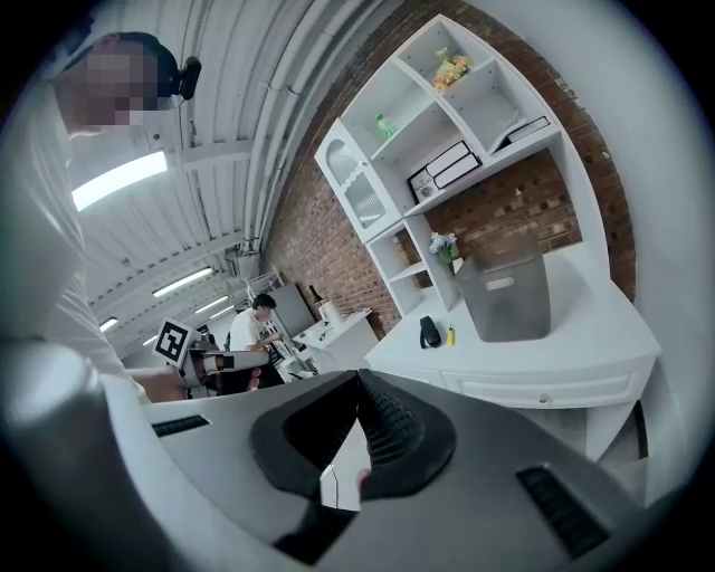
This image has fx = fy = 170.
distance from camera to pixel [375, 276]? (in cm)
146.9cm
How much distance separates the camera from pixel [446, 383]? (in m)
0.479m
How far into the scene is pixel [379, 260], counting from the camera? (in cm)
96.2cm
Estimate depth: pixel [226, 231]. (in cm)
259.8cm
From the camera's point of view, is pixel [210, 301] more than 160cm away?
yep
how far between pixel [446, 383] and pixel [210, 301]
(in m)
5.412m
